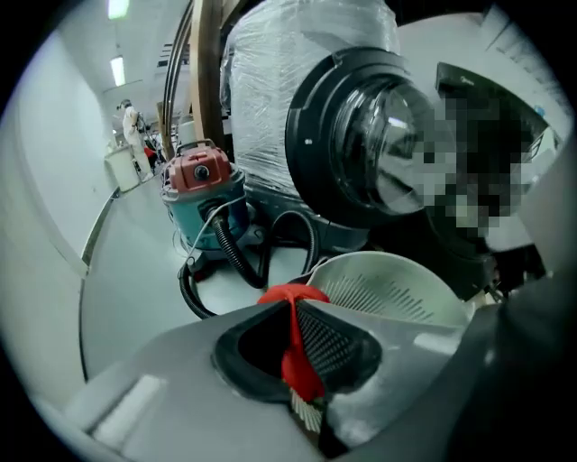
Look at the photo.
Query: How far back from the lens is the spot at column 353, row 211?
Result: ~0.350 m.
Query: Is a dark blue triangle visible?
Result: Nope.
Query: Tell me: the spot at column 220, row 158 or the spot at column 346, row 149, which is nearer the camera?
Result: The spot at column 346, row 149.
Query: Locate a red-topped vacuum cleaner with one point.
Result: column 204, row 176
